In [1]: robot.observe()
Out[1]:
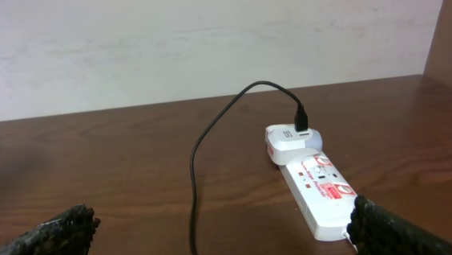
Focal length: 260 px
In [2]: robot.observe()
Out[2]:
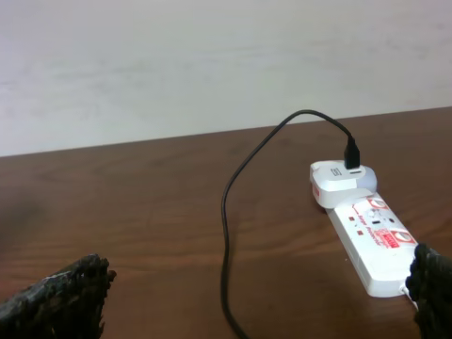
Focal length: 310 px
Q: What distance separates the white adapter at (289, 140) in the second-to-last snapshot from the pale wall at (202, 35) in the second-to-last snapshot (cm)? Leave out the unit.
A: 33
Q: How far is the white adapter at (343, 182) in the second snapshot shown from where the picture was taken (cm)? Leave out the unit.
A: 33
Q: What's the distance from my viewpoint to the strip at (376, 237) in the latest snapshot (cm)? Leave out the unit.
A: 28
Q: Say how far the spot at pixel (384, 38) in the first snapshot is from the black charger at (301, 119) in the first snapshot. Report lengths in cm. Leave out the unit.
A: 43
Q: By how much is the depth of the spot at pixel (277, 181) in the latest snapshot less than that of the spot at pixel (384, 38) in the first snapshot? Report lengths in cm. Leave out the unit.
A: 18
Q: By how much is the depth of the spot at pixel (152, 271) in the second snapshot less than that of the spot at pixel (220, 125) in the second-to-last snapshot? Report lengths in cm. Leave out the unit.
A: 18
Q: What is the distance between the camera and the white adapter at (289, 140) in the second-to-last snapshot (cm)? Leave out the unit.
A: 34
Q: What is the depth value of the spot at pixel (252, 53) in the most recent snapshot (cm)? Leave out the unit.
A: 55
